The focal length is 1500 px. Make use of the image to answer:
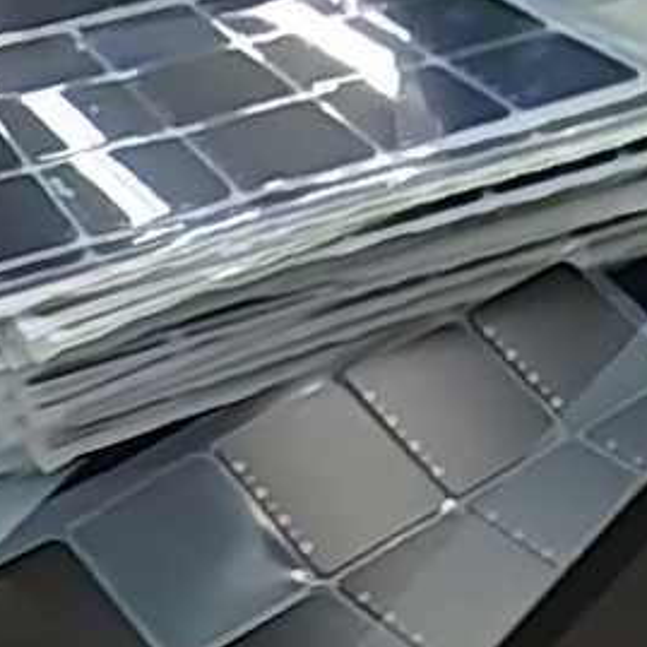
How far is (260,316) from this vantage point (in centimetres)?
48.8

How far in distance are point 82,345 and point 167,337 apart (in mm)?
31

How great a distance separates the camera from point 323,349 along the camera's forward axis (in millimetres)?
507

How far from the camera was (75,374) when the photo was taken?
0.464 metres

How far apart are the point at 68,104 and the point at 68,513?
0.588ft

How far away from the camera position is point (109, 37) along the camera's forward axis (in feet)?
2.092

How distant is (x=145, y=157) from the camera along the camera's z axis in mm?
528

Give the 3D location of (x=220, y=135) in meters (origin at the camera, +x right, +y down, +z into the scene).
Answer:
(-0.037, -0.066, 0.533)

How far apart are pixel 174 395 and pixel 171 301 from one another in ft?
0.127

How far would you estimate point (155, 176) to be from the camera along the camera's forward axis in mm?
541

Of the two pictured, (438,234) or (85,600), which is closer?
(85,600)

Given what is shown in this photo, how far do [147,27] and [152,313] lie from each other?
0.224m

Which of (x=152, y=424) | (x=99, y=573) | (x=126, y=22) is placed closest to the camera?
(x=99, y=573)

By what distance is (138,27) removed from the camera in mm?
645

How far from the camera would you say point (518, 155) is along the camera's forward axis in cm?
51.0

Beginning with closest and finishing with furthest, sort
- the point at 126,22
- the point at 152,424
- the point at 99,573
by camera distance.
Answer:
1. the point at 99,573
2. the point at 152,424
3. the point at 126,22

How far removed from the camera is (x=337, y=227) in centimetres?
48.3

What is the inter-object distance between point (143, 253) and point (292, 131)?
11.2 cm

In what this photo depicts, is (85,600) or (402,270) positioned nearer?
(85,600)

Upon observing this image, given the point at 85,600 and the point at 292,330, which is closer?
the point at 85,600

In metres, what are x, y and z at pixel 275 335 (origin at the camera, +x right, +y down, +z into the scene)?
(-0.016, 0.004, 0.495)

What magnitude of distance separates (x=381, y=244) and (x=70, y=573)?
0.486 ft

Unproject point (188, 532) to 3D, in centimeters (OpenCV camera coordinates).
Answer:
(-4.0, 6.3, 44.6)
